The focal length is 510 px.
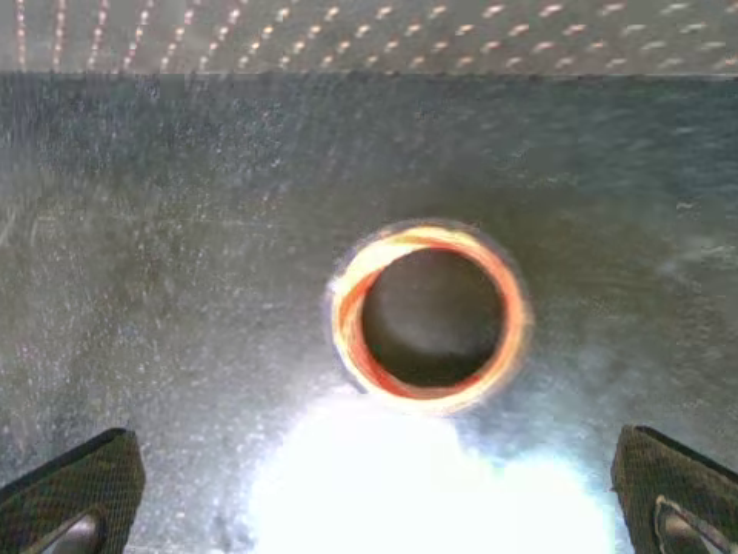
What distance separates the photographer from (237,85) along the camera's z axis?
0.312 m

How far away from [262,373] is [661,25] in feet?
0.874

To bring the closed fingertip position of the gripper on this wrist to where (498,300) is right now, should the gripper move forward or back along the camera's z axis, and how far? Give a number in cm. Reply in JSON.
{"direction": "forward", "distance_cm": 16.6}

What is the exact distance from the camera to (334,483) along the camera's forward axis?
0.271 m

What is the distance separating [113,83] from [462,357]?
0.282m

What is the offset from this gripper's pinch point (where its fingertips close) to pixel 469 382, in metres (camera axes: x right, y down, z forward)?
(0.044, 0.017, 0.130)

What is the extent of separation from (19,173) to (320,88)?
212 millimetres

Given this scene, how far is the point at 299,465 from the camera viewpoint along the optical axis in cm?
27.7

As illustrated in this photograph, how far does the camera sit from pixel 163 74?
12.77 inches

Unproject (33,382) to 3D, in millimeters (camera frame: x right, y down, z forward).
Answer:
(-211, 66, 317)

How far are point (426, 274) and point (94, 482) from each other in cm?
21.1

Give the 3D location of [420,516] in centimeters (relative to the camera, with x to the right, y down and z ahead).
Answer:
(2.7, 12.5, 26.0)

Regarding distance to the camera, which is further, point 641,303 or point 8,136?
point 8,136

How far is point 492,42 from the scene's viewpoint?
0.839ft

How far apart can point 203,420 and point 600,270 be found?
234 millimetres

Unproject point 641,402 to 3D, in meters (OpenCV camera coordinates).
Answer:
(0.136, 0.062, 0.245)

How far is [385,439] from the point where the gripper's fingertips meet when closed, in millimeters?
179

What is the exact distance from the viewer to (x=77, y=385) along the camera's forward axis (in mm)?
311

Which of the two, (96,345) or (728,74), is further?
(96,345)

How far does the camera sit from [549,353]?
25.7 cm

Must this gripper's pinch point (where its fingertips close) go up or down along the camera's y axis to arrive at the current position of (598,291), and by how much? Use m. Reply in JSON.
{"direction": "up", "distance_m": 0.024}

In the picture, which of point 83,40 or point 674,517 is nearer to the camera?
point 674,517

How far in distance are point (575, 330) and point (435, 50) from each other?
16.4 cm

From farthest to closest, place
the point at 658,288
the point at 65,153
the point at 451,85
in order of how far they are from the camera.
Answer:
the point at 65,153 > the point at 451,85 > the point at 658,288

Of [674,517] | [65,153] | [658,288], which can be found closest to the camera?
[674,517]

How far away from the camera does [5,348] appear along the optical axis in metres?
0.324

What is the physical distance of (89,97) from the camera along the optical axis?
333 mm
